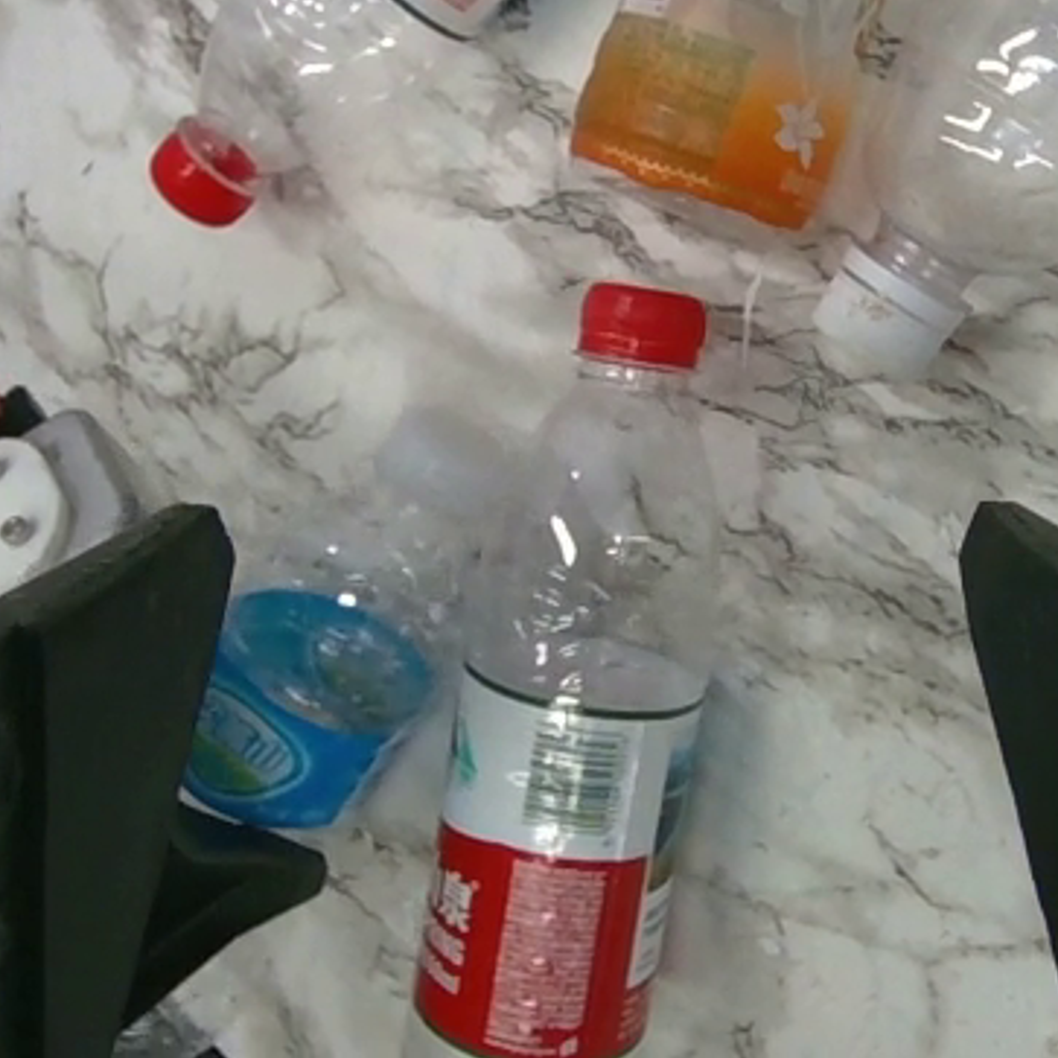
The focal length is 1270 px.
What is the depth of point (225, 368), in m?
0.430
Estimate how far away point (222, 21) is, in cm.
36.4
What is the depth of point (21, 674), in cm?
9.9
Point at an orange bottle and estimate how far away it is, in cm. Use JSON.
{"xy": [715, 100], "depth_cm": 28.7}
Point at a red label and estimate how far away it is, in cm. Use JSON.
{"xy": [529, 937], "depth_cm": 30.3}
